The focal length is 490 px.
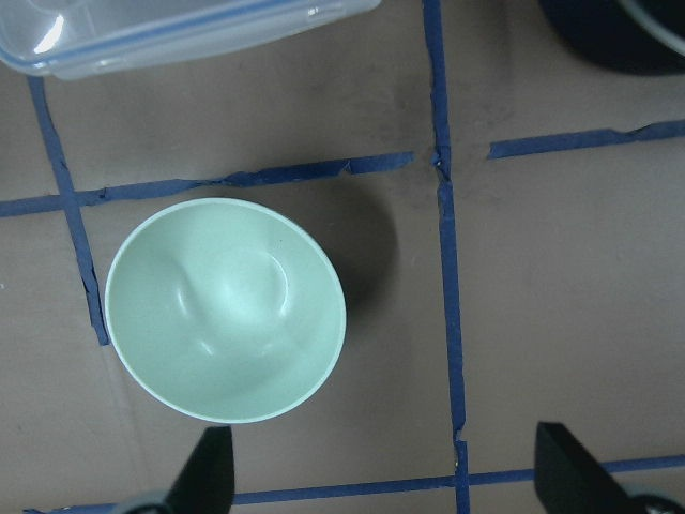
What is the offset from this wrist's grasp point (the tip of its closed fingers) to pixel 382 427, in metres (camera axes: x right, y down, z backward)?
(0.013, 0.065, -0.197)

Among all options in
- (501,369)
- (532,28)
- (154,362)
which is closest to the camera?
(532,28)

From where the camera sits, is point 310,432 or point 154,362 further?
point 310,432

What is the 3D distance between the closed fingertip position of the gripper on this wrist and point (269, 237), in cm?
17.7

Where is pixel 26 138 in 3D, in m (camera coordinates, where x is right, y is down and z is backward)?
(-0.200, -0.071, -0.304)

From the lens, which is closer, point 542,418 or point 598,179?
point 598,179

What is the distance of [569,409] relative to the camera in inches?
13.73

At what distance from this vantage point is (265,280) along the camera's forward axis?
32.3cm

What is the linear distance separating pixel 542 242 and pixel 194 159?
225 mm

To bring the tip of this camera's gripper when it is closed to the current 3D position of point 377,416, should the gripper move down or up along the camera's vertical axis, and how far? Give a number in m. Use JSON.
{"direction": "down", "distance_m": 0.056}

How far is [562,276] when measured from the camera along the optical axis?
12.68 inches

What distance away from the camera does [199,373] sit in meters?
0.318

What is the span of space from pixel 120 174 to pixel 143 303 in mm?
83

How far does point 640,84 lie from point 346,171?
181mm

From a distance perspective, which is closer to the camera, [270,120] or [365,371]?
[270,120]

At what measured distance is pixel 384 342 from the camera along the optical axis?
0.338 metres

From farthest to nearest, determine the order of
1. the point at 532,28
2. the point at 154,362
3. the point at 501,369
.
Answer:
the point at 501,369 → the point at 154,362 → the point at 532,28

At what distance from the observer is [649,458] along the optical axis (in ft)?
1.177

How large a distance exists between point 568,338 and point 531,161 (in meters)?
0.124

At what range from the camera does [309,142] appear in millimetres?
302

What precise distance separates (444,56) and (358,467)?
28.8 cm

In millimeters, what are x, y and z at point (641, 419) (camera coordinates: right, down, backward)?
(208, 118, -350)

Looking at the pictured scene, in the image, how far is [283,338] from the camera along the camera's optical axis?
12.89 inches

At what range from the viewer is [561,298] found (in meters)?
0.326

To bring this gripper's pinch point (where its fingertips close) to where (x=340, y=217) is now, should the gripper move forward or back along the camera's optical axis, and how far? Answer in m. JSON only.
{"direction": "forward", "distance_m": 0.155}

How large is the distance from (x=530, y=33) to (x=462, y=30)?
0.039 meters

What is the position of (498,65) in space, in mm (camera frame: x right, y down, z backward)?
(87, -109, -288)
